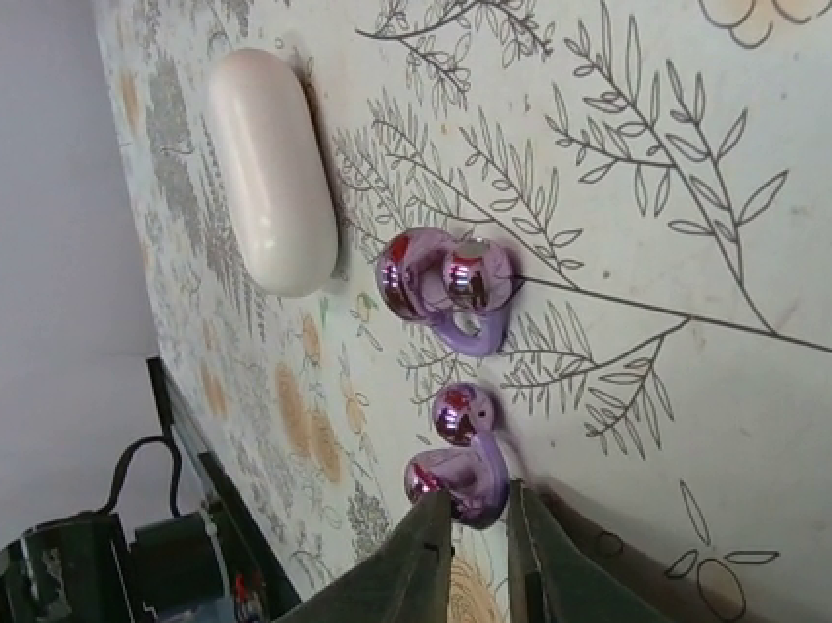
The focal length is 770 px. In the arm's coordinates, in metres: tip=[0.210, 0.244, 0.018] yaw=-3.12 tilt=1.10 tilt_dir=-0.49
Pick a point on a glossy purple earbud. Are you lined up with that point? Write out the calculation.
Glossy purple earbud: pixel (436, 276)
Spot straight below the gripper: (486, 503)
Offset right in the image ≈ -0.012 m
Offset up in the image ≈ 0.043 m
Image right, in the arm's axes = (cos(yaw), sin(yaw)) = (cos(-3.12), sin(-3.12)) = (-1.000, -0.022)
Image up, in the arm's axes = (-sin(yaw), cos(yaw)) = (0.022, -1.000)
Move = offset right · image right + offset up · image up = -0.012 · (-1.000, -0.022) + 0.043 · (0.022, -1.000) = (0.013, -0.043) m
Target = tip + move = (0.210, 0.244) + (0.013, -0.043) = (0.223, 0.201) m
Length of the move = √(0.013² + (-0.043)²) = 0.045 m
Lined up (within 0.02 m)? 0.045 ≥ 0.02, so no
